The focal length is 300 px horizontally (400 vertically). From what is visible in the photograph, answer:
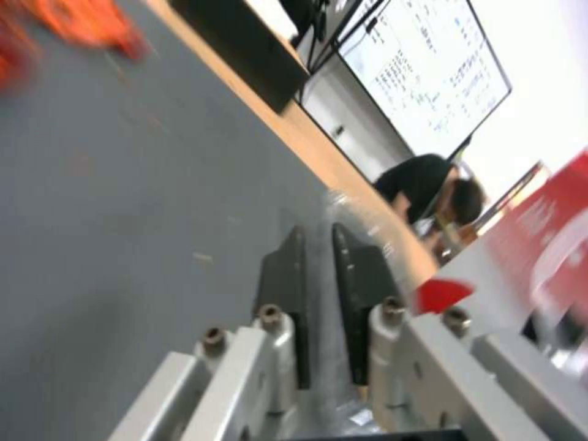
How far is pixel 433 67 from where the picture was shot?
2.541 meters

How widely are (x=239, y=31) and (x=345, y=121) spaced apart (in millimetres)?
2690

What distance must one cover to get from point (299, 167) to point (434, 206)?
5.375 ft

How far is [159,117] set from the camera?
273 millimetres

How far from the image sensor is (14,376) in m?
0.116

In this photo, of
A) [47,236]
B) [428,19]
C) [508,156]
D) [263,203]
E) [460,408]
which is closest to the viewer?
[460,408]

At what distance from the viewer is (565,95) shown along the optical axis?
2.643 metres

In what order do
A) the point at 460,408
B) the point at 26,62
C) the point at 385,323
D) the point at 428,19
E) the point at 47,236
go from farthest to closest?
the point at 428,19 → the point at 26,62 → the point at 47,236 → the point at 385,323 → the point at 460,408

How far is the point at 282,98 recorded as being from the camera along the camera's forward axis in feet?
1.726

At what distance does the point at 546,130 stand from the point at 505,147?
1.149ft

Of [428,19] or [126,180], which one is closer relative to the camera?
[126,180]

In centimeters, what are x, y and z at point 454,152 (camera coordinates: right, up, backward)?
(158.1, 52.0, -292.7)

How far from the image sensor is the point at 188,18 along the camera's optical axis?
44.6cm

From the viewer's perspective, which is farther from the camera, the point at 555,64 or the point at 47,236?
the point at 555,64

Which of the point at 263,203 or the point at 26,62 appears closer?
the point at 26,62

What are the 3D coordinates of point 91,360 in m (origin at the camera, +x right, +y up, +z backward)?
(-0.095, -0.048, -0.137)

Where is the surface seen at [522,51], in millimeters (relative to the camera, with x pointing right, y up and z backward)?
(1916, 1080, -2477)

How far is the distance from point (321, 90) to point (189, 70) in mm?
2632

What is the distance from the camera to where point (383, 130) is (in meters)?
3.081

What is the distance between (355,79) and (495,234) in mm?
2350

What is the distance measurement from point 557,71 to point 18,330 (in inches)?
139.60

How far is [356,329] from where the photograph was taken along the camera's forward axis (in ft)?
0.311

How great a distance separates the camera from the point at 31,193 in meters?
0.156
